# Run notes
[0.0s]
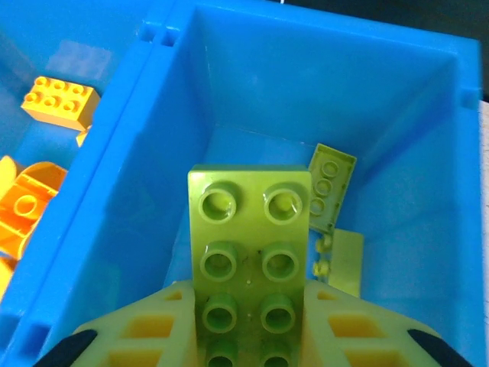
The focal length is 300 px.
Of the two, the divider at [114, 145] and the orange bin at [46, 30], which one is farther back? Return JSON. {"value": "orange bin"}
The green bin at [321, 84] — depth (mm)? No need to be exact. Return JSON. {"value_mm": 178}
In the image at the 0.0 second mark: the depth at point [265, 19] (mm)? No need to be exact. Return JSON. {"value_mm": 152}
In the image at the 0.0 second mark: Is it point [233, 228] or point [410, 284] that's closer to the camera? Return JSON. {"value": "point [233, 228]"}
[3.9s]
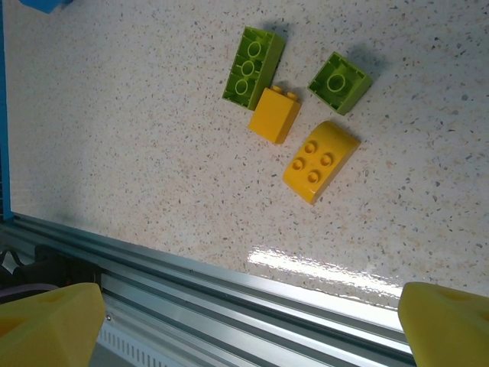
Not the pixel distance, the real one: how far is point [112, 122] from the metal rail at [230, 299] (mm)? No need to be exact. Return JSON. {"value_mm": 278}
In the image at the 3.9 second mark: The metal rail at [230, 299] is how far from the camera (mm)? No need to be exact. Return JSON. {"value_mm": 312}
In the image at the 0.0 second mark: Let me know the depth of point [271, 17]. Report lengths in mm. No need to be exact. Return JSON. {"value_mm": 151}
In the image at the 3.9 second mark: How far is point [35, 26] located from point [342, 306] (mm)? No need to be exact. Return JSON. {"value_mm": 648}
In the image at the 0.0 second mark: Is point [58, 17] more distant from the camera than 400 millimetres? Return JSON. {"value": false}
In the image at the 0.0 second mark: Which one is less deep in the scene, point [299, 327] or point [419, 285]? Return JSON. {"value": "point [299, 327]"}
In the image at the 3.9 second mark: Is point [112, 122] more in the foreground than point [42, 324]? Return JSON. {"value": false}
